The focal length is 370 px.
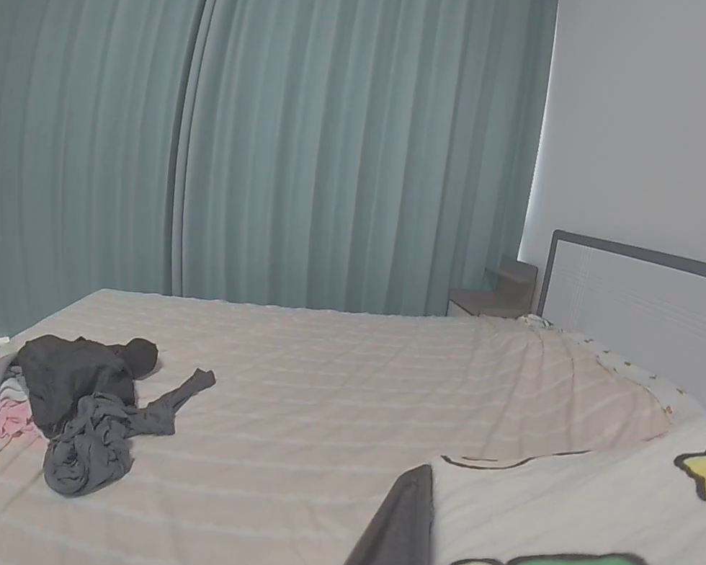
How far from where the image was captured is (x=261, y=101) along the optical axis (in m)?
1.564

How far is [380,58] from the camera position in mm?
1570

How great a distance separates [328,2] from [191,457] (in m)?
1.793

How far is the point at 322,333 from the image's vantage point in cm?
127.7

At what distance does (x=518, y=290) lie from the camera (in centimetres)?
176.9

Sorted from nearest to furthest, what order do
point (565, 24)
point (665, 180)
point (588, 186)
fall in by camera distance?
point (665, 180) → point (588, 186) → point (565, 24)

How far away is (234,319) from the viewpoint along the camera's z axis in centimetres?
131.4

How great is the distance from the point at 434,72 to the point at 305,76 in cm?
61.2

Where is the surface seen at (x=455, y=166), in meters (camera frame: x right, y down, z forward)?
(0.498, -0.586, 1.763)

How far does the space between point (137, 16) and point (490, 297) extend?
2.193 meters

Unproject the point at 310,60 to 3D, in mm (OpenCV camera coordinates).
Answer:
(-224, -982, 1540)

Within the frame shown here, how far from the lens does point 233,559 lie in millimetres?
429

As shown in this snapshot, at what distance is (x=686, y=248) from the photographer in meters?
0.840

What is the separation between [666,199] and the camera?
3.025 ft

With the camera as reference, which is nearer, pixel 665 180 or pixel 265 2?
pixel 665 180

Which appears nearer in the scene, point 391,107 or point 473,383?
point 473,383

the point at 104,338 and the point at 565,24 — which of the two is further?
the point at 565,24

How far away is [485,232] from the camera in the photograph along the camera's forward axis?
6.153 feet

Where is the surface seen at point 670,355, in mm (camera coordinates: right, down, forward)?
(948, 230, 857)

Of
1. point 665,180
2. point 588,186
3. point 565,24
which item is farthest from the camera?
point 565,24

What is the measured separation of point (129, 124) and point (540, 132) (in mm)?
2007

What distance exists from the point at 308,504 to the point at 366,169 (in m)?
1.456

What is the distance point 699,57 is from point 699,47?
3.8 centimetres
